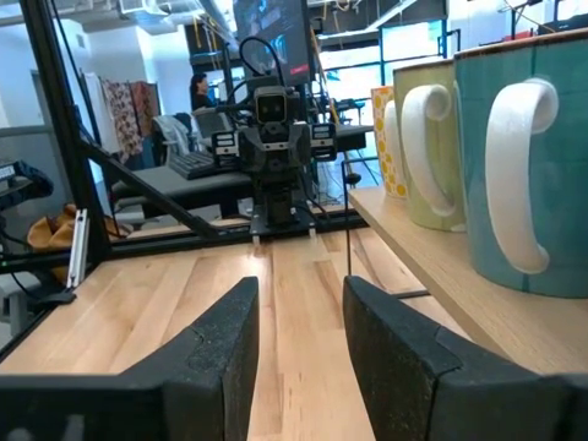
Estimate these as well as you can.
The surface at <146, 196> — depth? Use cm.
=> Looks like 73.4 centimetres.
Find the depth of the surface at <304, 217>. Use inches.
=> 31.0 inches.
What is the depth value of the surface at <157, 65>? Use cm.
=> Roughly 450.6 centimetres.
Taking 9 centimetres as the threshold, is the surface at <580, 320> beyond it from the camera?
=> yes
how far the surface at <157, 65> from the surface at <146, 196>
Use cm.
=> Looks like 435.4 centimetres.
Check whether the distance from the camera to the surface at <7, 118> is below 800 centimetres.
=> yes
